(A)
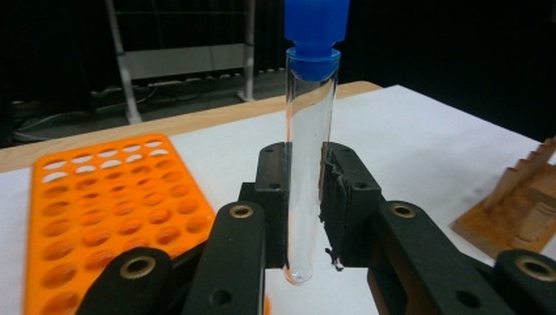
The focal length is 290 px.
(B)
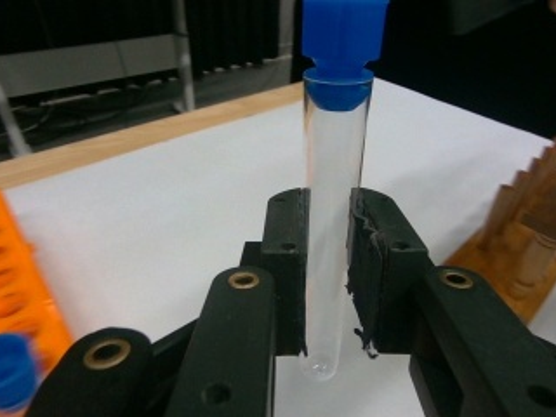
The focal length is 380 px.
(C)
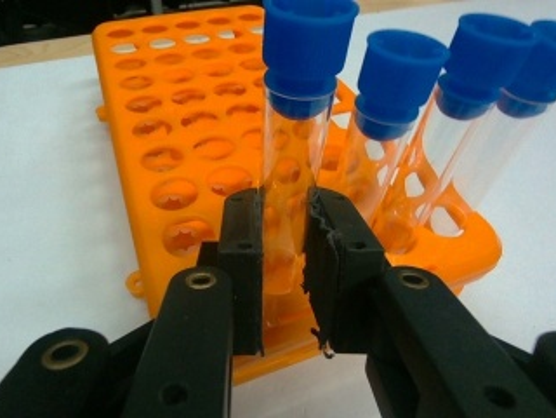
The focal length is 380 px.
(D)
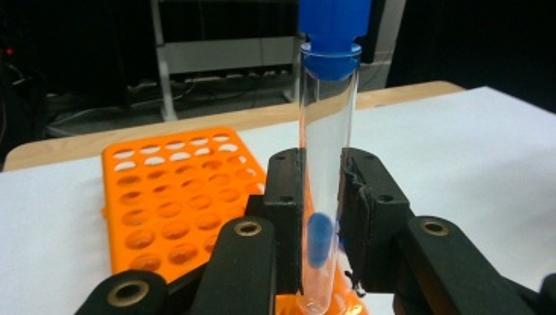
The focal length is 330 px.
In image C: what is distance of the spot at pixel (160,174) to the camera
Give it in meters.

0.150

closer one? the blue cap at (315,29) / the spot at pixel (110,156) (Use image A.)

blue cap at (315,29)

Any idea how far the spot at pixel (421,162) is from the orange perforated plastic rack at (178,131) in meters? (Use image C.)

0.107

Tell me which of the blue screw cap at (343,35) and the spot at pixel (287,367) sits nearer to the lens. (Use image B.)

blue screw cap at (343,35)

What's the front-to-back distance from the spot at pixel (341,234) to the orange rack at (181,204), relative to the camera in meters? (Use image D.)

0.155

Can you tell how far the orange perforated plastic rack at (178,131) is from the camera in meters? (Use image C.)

0.171

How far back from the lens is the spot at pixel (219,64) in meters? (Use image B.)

2.435

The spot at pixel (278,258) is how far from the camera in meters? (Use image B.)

0.077

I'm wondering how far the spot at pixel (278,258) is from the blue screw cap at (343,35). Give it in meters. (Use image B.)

0.043

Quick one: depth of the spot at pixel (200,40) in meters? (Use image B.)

2.265

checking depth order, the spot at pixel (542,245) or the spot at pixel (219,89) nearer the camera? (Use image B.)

spot at pixel (542,245)

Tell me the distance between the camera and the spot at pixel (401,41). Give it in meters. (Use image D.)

1.508

